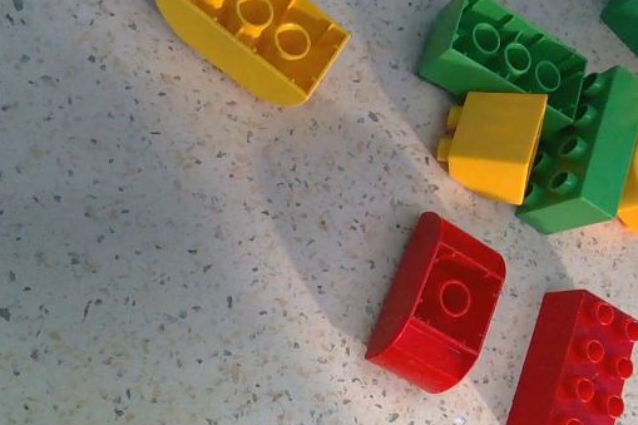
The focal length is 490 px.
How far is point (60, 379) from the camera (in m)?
0.155
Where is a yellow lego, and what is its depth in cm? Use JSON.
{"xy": [260, 31], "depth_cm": 16.6}
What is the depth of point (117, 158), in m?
0.168
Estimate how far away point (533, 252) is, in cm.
21.4
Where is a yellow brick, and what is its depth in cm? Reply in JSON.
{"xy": [490, 151], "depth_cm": 18.5}
